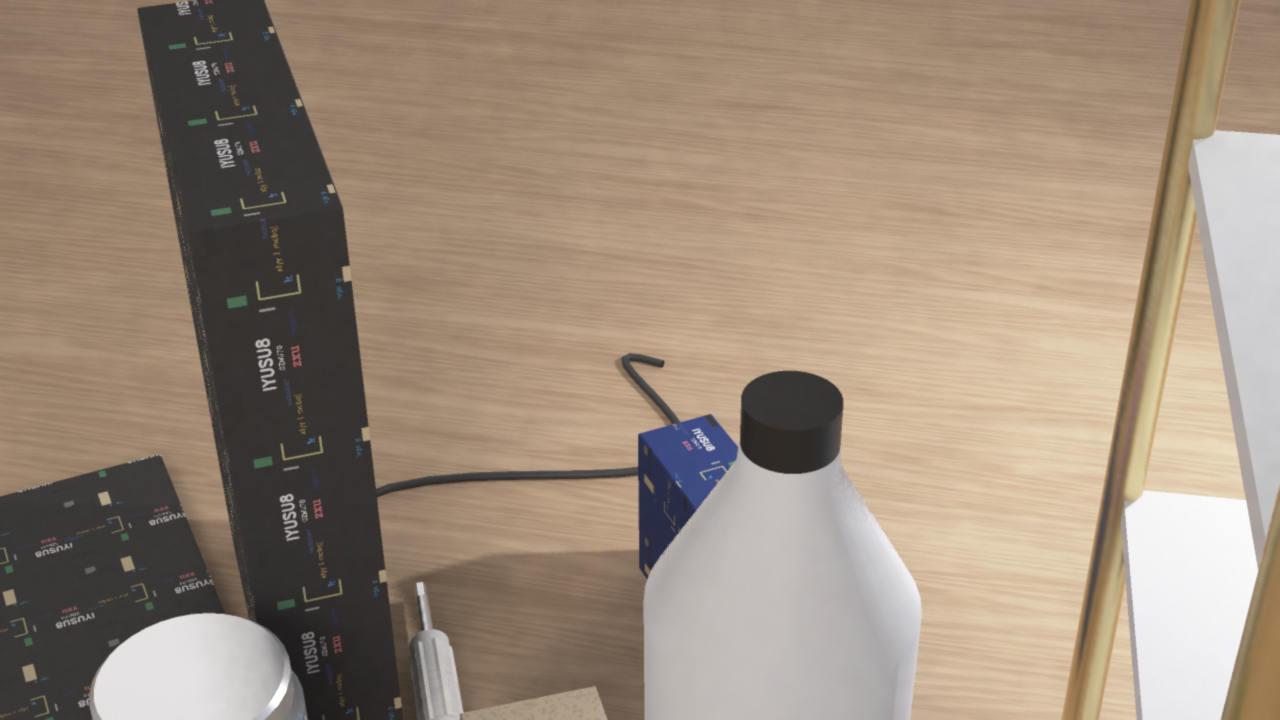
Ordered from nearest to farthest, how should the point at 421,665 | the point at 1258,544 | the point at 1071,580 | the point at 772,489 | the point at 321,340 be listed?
1. the point at 1258,544
2. the point at 772,489
3. the point at 321,340
4. the point at 421,665
5. the point at 1071,580

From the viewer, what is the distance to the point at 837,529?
0.527 metres

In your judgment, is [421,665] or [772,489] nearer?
[772,489]

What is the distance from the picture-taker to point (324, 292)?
646 mm

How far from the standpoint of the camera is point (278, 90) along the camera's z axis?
2.316 feet

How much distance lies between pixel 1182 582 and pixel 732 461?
9.95 inches

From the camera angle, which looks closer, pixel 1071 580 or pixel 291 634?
pixel 291 634

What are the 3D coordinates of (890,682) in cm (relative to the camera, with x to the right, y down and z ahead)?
(7.6, 9.8, 54.3)

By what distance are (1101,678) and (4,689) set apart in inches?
19.95

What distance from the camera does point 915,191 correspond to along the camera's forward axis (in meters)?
1.255

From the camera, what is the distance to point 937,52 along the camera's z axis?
1.444 meters

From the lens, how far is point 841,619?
52.9cm

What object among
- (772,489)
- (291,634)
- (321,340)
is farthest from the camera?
(291,634)

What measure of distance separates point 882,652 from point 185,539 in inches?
19.89

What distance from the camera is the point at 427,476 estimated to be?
3.231ft

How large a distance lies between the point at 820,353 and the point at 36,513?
463 mm

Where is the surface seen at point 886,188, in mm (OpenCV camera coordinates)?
(175, -121, 1259)

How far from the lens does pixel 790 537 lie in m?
0.523

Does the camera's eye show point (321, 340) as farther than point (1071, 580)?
No

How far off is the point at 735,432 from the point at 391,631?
329 millimetres

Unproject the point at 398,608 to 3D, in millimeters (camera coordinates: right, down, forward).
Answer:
(-123, 126, 903)

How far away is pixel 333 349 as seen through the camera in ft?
2.168

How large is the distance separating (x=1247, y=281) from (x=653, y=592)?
205mm
